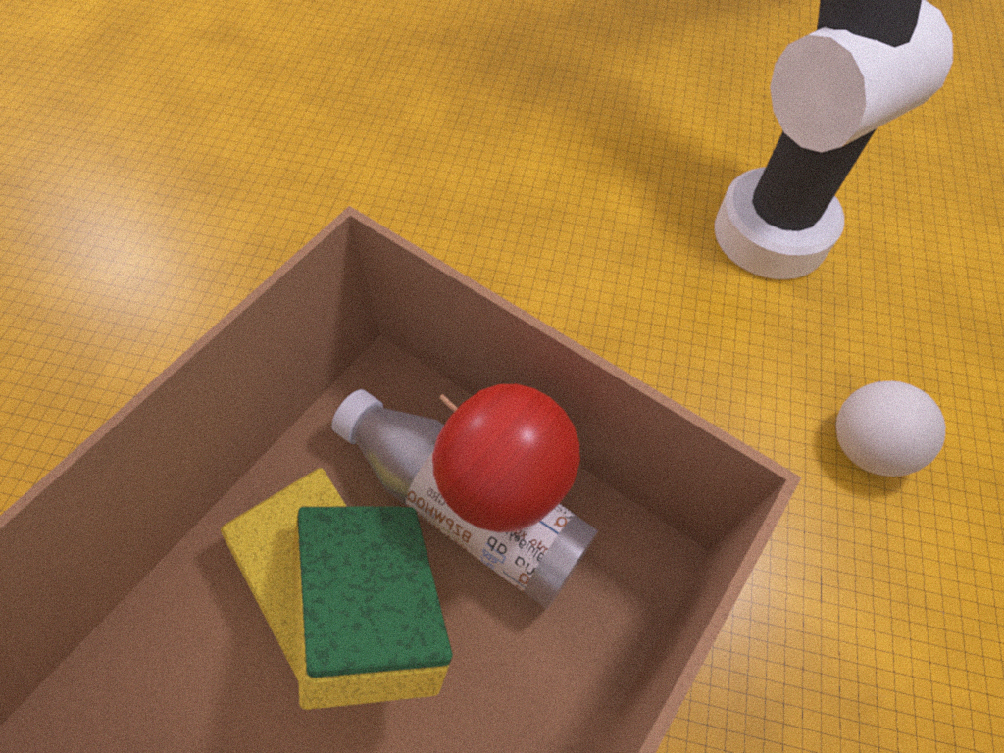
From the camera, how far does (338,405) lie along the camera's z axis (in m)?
0.434

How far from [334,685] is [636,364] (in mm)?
275

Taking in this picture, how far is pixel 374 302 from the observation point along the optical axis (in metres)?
0.426

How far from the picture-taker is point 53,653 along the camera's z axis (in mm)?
347

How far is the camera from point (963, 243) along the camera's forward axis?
515 mm

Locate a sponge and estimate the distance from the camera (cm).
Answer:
(366,608), 30.2 cm

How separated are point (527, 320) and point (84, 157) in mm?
431

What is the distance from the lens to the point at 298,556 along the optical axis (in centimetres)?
32.6

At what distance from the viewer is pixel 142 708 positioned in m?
0.348

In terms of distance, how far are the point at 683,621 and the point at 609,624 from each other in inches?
2.35

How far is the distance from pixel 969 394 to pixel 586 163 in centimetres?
32.0

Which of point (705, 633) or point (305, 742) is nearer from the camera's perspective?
point (705, 633)

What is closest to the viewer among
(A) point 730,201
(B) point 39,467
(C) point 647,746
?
(C) point 647,746

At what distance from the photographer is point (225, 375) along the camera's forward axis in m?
0.343

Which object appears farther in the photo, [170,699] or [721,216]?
[721,216]

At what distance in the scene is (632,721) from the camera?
0.951 feet

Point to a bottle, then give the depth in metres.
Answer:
[414,484], 0.365 metres

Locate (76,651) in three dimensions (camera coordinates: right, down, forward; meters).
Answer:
(-0.226, 0.146, 0.360)

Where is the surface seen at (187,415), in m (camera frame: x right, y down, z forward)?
(-0.155, 0.019, 0.335)
